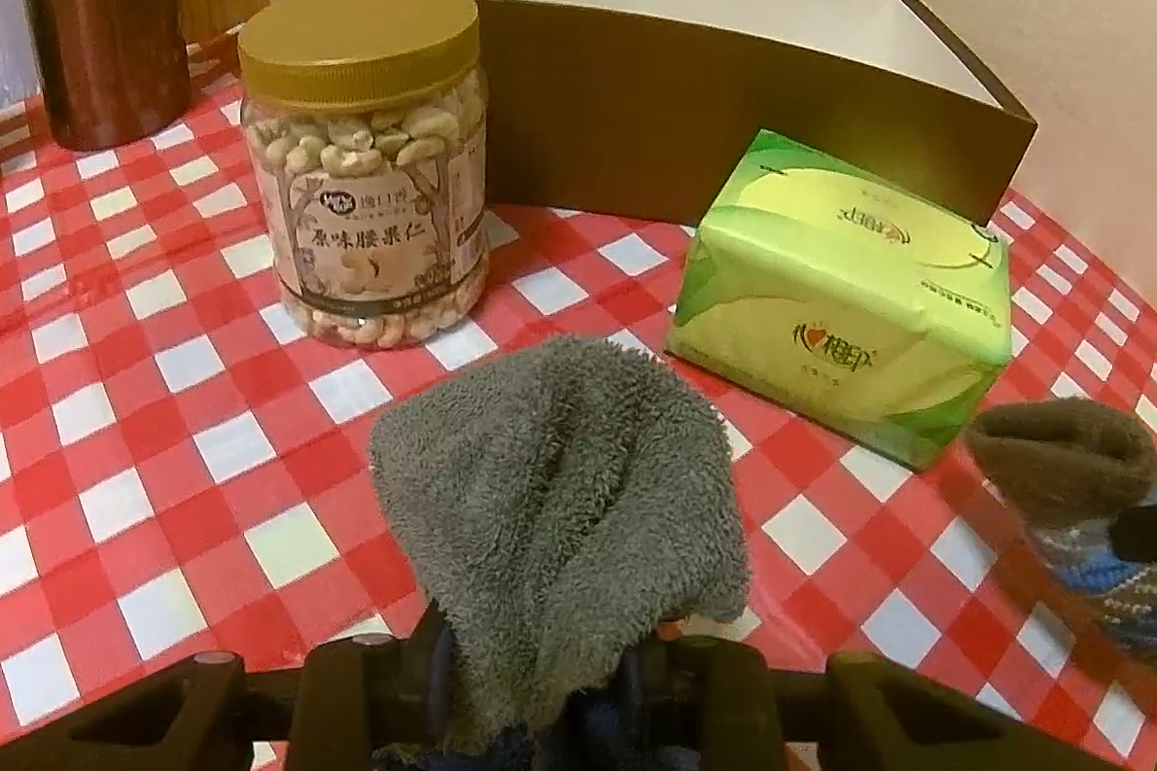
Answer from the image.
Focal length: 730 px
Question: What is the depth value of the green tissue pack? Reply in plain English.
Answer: That's 0.252 metres.

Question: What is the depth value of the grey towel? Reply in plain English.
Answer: That's 0.127 metres.

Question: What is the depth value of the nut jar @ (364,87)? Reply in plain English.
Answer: That's 0.219 metres.

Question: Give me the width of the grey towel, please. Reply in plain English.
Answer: Just about 0.059 metres.

